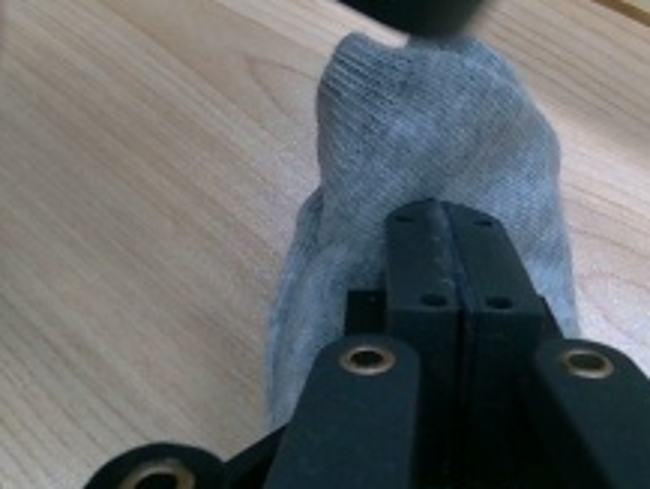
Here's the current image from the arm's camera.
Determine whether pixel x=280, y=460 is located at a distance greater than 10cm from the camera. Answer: No.
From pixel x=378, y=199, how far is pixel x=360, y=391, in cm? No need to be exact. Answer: 3cm.
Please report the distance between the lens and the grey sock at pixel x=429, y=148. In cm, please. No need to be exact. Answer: 9cm.
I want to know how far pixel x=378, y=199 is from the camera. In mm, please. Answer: 90mm.
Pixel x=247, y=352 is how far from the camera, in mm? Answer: 125mm.
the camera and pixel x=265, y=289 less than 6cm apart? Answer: No.
